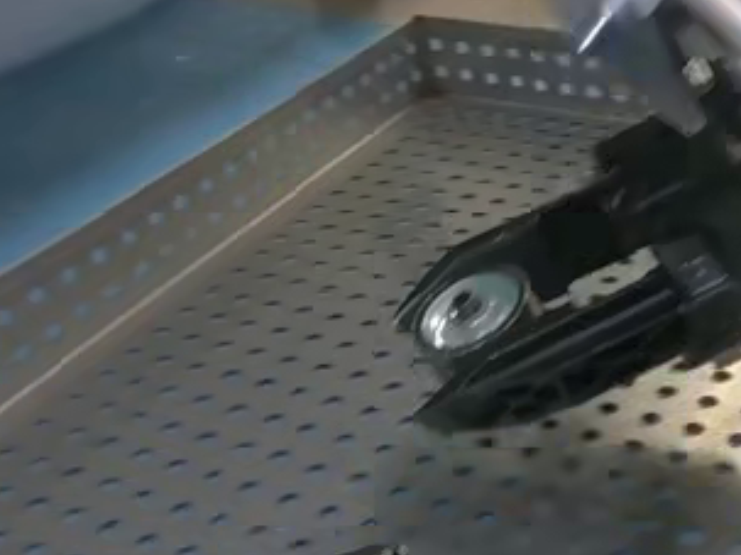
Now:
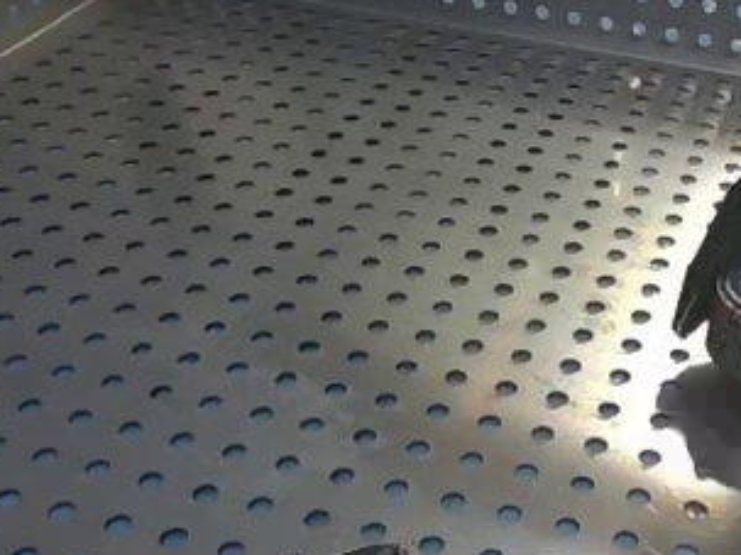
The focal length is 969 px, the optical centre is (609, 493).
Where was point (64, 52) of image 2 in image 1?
[373, 166]
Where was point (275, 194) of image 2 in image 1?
hidden
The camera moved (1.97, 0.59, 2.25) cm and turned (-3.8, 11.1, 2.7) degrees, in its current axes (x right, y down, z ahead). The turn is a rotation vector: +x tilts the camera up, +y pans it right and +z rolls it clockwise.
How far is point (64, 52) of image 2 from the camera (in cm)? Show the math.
Same point in image 1: (373, 166)
Lens distortion: too large to triangulate
Depth ≈ 40.1 cm
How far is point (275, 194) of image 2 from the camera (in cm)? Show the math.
Same point in image 1: hidden, so can't triangulate
Depth ≈ 33.4 cm
